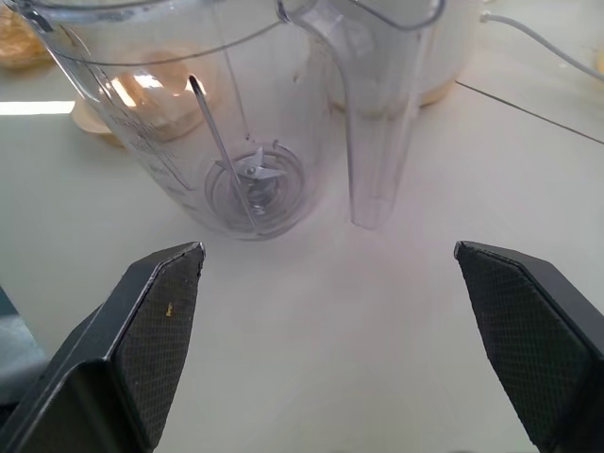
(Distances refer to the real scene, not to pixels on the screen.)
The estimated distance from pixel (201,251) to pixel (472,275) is 70 millimeters.
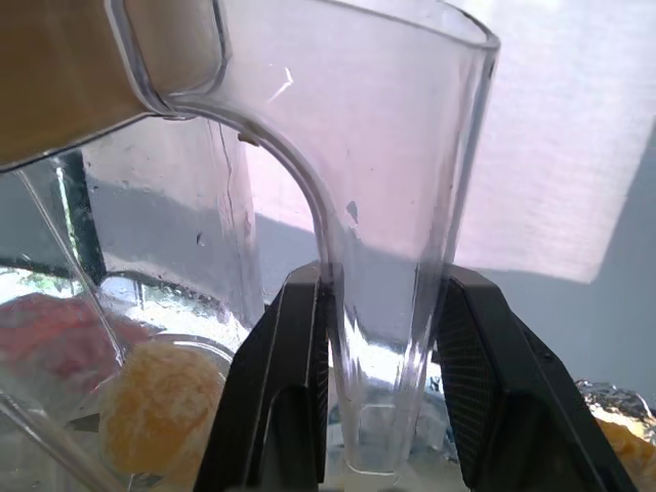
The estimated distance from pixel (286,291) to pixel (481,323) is 35 millimeters.
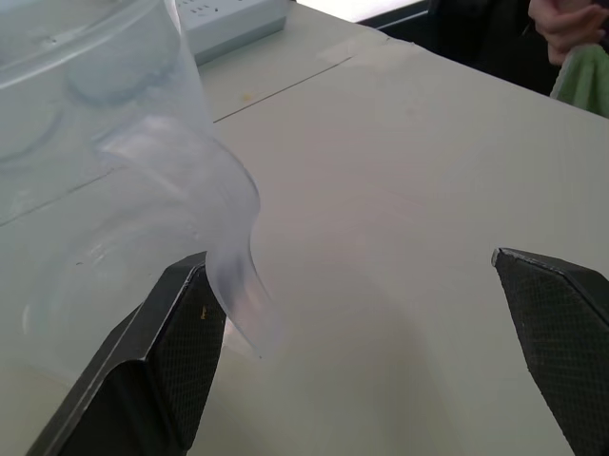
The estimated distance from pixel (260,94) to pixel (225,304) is 221 millimeters.
